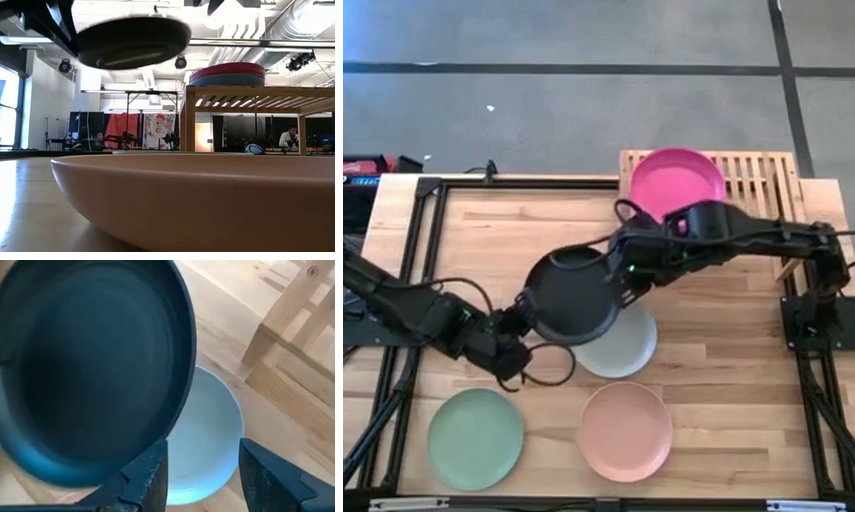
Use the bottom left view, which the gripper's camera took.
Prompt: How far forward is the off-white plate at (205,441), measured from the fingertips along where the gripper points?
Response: 240 millimetres

